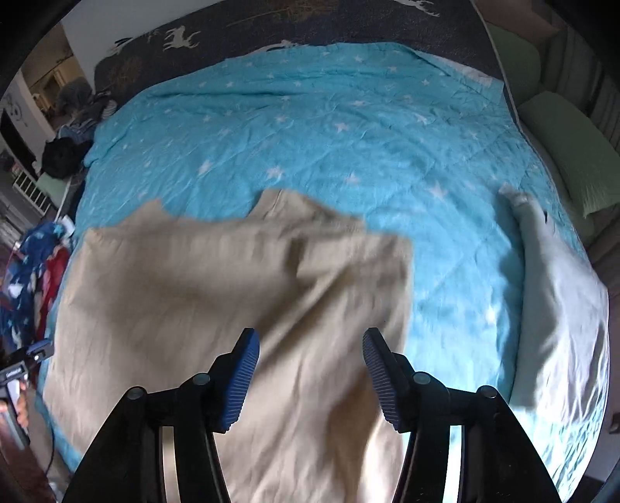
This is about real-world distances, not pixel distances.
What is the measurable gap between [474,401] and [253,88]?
685mm

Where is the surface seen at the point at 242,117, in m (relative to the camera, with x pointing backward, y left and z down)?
(-0.339, 0.120, -0.269)

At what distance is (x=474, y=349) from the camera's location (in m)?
0.153

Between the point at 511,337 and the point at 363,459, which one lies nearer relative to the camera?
the point at 363,459

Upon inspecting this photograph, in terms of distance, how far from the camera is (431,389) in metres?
0.068

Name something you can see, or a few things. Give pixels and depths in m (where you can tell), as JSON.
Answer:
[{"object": "quilt", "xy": [329, 128], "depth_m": 0.281}, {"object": "white cloth", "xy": [562, 309]}]

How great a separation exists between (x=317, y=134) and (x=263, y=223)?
0.164 meters

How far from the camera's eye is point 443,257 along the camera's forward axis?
7.42 inches

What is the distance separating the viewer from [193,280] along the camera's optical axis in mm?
185

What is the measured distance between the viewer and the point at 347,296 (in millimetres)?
167

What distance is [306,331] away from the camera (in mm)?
158

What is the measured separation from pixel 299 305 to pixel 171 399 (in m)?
0.112

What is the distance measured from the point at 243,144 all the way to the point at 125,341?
0.280 meters

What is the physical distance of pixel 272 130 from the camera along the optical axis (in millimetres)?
295

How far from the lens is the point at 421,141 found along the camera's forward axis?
261 mm

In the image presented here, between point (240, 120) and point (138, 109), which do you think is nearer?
point (240, 120)

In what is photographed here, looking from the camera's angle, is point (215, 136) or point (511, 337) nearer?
point (511, 337)

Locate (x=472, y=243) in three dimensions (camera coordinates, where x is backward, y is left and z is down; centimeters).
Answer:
(-19.6, -15.9, -2.9)
